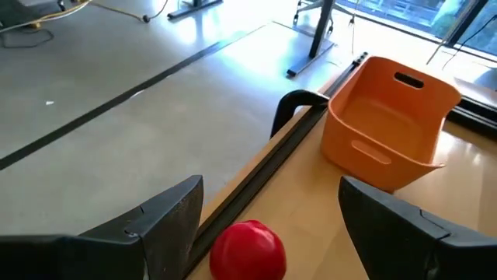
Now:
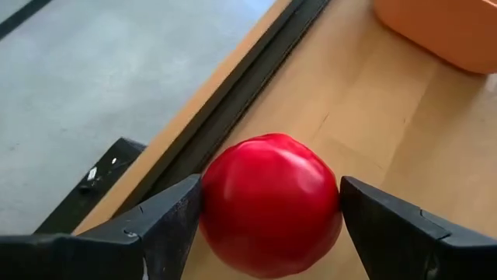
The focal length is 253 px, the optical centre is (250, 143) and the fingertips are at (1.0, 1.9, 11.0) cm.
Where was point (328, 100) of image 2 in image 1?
[294, 203]
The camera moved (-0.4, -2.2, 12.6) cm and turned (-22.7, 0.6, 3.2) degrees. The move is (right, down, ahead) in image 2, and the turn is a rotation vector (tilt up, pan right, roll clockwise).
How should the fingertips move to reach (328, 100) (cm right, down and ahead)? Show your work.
Same point in image 1: (294, 203)
Lens distortion: small
Corrected for the turn = (294, 203) rotated by (22.7, -0.6, -3.2) degrees = (291, 99)
Parallax in x = 291 - 328 = -37 px
Pixels from centre = 291 - 250 = 41 px
Depth = (focal length × move right - pixels from centre × move ahead) / parallax = (253 × (-0.4) - 41 × 12.6) / (-37) = (-101.2 - 516.6) / (-37) = -617.8 / (-37) = 16.7 cm
Right of the camera = (x - centre x) × depth / focal length = (328 - 250) × 16.7 / 253 = 5.1 cm
Down from the camera = (y - centre y) × depth / focal length = (100 - 143) × 16.7 / 253 = -2.8 cm
Offset = (right, down, depth) - fingertips = (5.1, -2.8, 16.7) - (1.0, 1.9, 11.0) = (4.1, -4.7, 5.7) cm
Would the fingertips close on that exact spot? no
